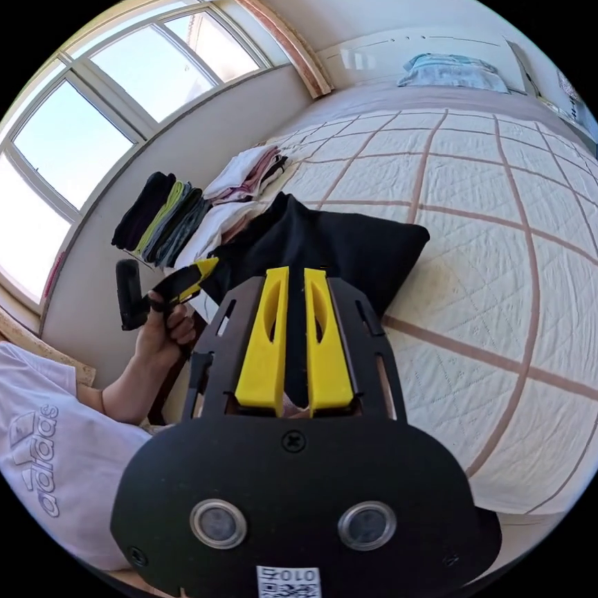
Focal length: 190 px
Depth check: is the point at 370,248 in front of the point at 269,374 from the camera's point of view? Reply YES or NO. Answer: NO
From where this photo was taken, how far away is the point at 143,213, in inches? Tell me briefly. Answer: About 22.7 inches from the camera.
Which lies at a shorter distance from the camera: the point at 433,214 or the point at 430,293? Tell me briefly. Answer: The point at 430,293 is closer.
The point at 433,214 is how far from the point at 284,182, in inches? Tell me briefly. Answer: Around 17.4 inches.
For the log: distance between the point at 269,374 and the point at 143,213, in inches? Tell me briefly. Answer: The distance is about 34.2 inches.
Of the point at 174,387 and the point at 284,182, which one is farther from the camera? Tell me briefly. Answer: The point at 174,387 is the more distant one.
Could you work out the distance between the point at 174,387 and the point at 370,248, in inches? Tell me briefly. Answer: About 72.8 inches, straight-line.
